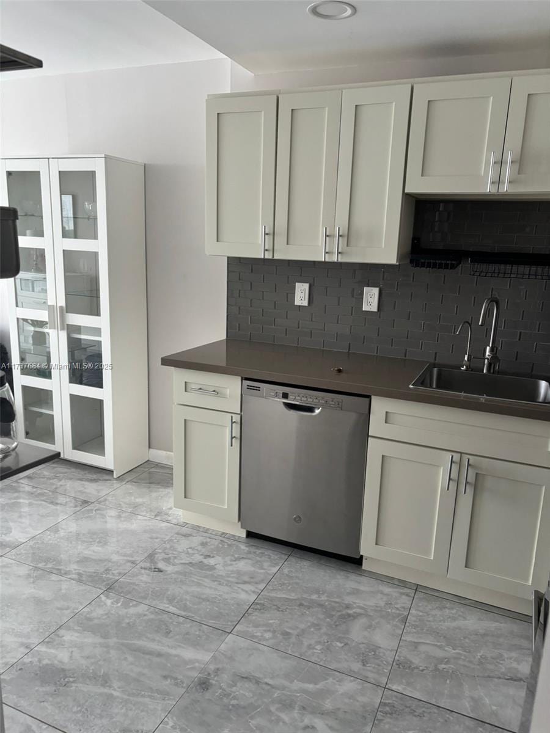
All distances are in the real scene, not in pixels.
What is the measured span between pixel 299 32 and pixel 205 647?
2589 millimetres

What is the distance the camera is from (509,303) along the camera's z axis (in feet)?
8.93

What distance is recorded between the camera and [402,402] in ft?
7.80

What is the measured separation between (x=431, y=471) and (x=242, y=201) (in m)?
1.61

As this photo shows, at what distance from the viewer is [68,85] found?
12.1ft

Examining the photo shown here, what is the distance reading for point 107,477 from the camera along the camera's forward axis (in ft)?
11.9

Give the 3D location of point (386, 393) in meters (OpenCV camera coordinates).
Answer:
(0.47, 0.11, 2.36)

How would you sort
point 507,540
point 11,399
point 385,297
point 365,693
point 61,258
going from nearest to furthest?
1. point 11,399
2. point 365,693
3. point 507,540
4. point 385,297
5. point 61,258

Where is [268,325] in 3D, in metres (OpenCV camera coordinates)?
(-0.04, -0.24, 3.25)

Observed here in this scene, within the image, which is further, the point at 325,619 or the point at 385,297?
the point at 385,297

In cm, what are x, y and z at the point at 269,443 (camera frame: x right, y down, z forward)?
(-3, 37, 269)

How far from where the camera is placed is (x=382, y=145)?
2.53 metres

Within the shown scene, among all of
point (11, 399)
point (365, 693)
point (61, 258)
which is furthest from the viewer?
point (61, 258)

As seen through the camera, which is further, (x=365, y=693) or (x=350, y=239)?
(x=350, y=239)

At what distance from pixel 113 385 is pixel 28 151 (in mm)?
1860

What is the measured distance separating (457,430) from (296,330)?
118cm

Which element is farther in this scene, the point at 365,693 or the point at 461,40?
the point at 461,40

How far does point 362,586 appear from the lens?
2.55 meters

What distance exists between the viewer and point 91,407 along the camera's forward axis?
3.72 meters

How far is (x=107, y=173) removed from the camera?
10.5 feet

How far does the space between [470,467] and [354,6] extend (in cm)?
188

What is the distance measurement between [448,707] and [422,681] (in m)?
0.12

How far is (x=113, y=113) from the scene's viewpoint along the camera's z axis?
356cm
